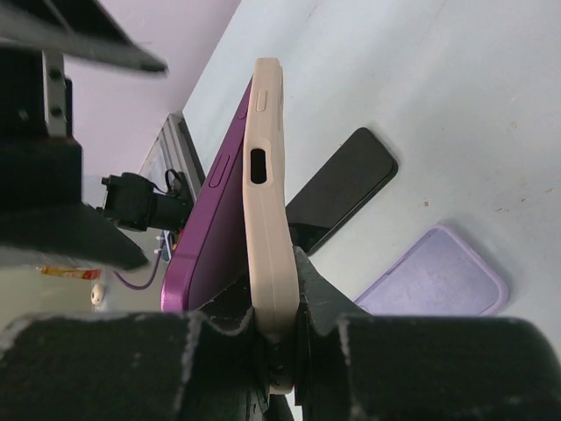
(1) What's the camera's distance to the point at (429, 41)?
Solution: It's 32.5 cm away.
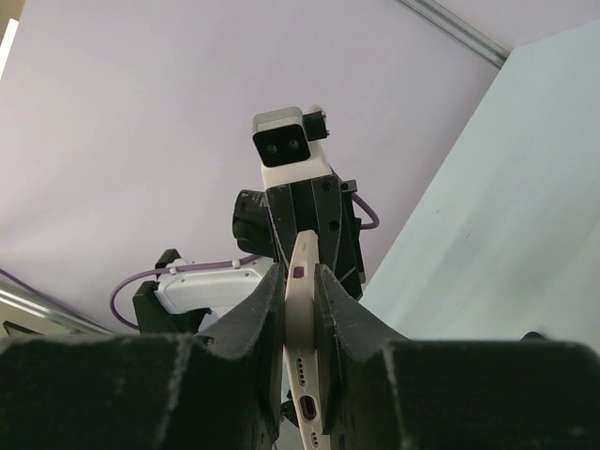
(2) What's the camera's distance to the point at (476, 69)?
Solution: It's 82.2 cm away.
